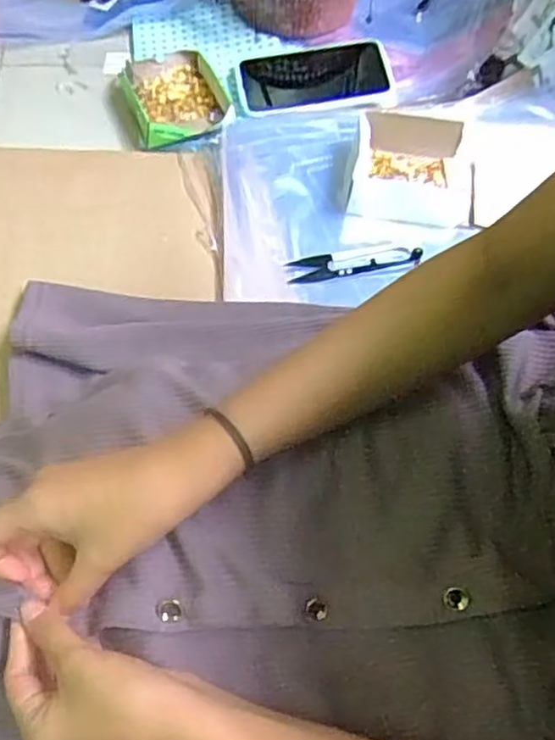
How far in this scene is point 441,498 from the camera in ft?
1.238

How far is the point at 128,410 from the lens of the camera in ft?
1.279

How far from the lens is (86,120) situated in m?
0.815

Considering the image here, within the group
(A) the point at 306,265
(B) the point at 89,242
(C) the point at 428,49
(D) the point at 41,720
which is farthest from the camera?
(C) the point at 428,49

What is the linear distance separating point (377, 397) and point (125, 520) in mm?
149

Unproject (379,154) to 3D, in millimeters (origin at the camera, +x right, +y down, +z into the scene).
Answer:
(98, -206, 688)

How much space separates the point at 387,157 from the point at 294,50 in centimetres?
20.8

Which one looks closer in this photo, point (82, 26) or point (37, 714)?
point (37, 714)

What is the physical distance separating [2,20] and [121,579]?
0.780 metres

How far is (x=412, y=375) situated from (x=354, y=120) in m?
0.439

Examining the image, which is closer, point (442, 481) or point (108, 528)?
point (108, 528)

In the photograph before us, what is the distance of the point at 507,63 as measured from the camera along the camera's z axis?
0.737 metres

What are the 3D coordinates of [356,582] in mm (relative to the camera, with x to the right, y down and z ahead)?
(43, 116, 351)

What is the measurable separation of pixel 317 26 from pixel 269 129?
0.180 metres

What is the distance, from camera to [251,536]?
0.355m

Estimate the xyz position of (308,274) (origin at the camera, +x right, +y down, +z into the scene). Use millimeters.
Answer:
(27, -83, 613)

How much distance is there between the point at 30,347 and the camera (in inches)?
21.48

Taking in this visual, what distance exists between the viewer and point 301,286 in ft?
1.989

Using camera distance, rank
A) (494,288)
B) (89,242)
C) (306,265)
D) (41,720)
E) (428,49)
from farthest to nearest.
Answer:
(428,49)
(89,242)
(306,265)
(494,288)
(41,720)

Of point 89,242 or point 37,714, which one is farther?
point 89,242

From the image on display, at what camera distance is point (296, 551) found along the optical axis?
0.355 metres

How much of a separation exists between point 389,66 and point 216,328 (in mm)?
418

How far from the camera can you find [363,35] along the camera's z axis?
822mm
